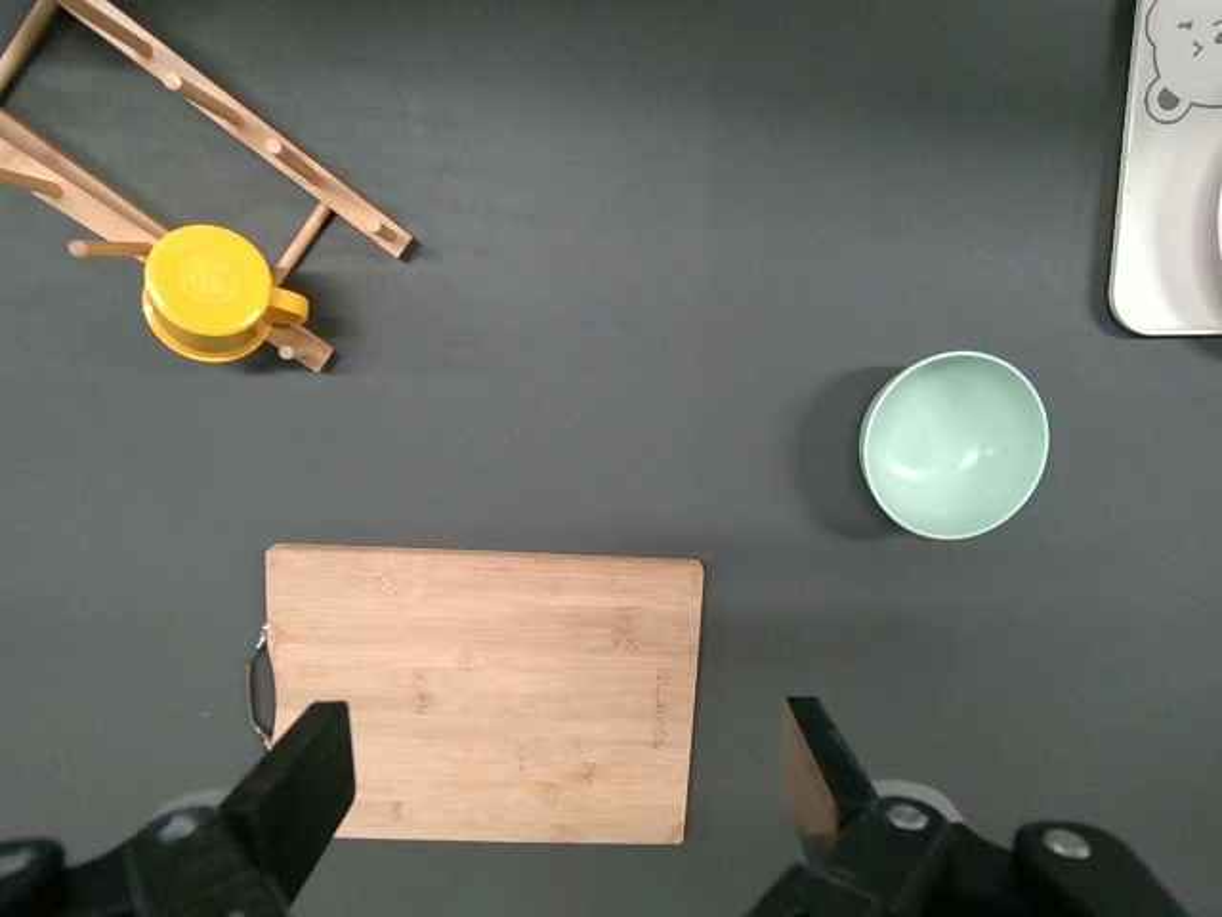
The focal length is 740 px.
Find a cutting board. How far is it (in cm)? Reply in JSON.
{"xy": [516, 686], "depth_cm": 57.8}
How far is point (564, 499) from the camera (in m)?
0.568
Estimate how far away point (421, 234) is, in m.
0.534
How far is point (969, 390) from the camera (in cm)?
54.8
